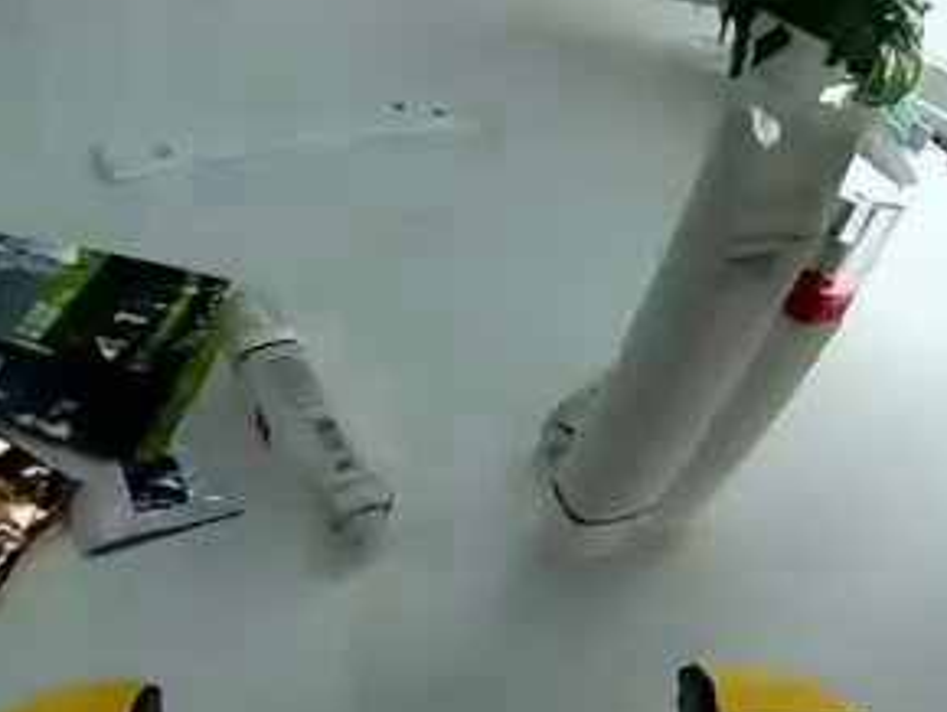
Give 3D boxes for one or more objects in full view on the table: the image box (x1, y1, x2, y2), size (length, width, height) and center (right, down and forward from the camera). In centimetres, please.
- white tube: [225, 287, 395, 545], [12.6, 2.6, 2.7], [-7.3, 2.1, 26.2] cm

